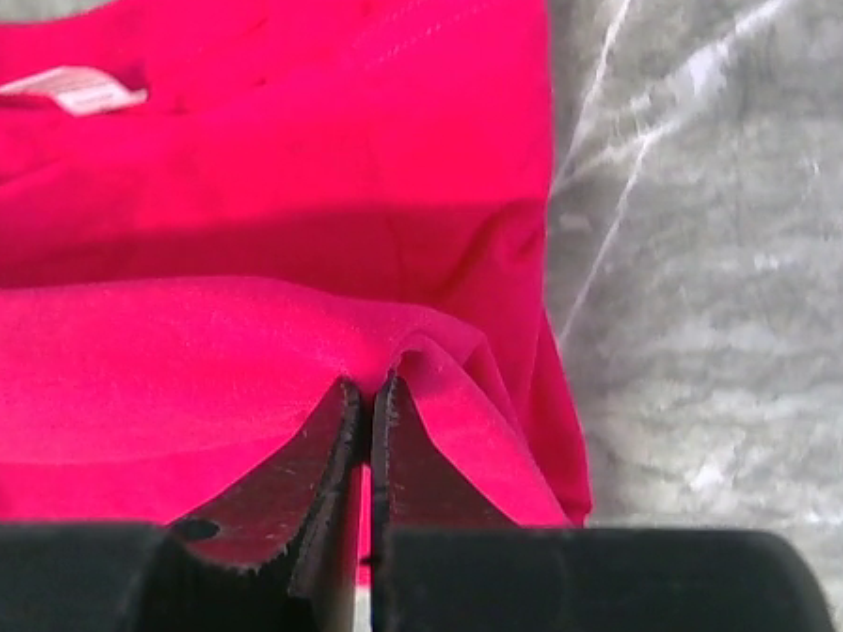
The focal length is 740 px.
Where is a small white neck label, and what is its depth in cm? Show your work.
Location: (83, 91)
Edges: (71, 66), (71, 113)
Span in pixels = 113 - 66 = 47 px
Actual span: about 1.5 cm
Distance = focal length * actual span / span in pixels = 740 * 1.5 / 47 = 23.6 cm
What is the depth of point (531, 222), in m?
0.221
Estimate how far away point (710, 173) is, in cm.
21.5
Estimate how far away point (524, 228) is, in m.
0.222
